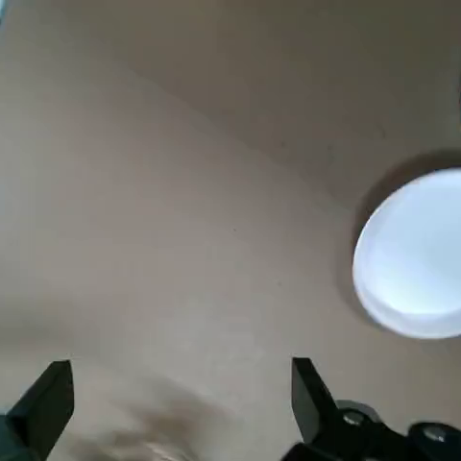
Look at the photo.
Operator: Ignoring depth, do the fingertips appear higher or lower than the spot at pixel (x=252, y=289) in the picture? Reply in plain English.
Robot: The fingertips are lower in the picture.
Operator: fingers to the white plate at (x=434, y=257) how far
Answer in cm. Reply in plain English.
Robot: The white plate at (x=434, y=257) sits 35.3 cm from the gripper's fingertips.
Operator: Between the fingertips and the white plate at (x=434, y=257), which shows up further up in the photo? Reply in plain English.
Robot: In the photo, the white plate at (x=434, y=257) appears further up.
